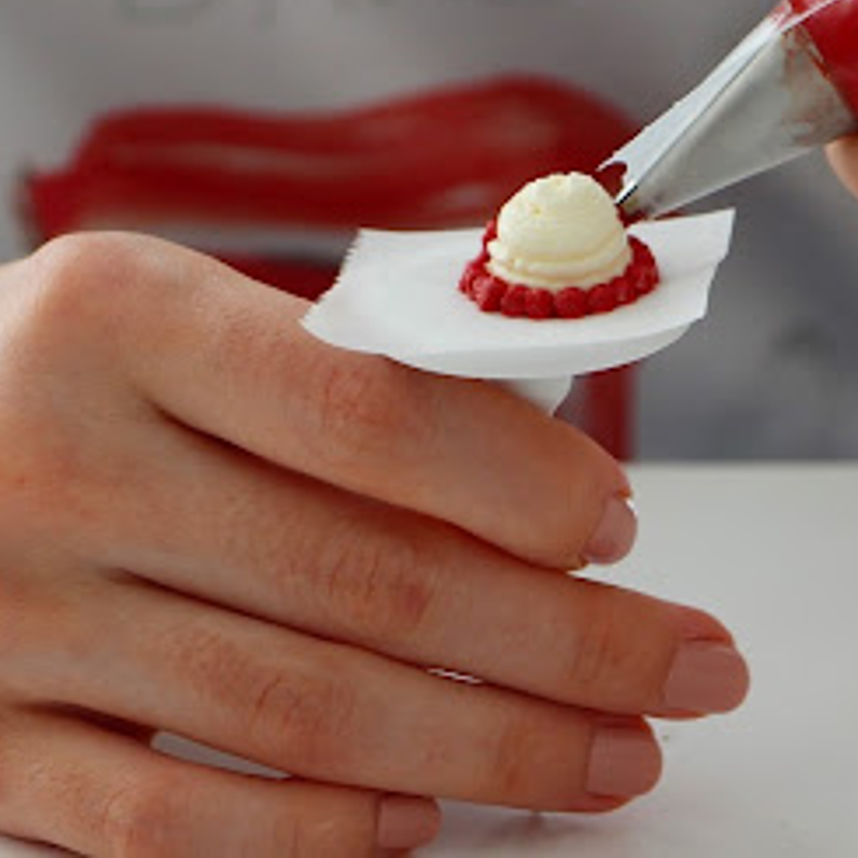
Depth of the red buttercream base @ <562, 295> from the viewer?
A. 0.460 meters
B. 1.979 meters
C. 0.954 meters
A. 0.460 meters
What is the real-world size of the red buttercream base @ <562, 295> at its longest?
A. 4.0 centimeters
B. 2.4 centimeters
B. 2.4 centimeters
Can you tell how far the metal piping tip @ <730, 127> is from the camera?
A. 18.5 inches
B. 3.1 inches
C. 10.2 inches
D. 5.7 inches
A. 18.5 inches
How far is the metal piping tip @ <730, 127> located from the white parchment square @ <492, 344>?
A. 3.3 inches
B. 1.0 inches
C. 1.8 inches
C. 1.8 inches
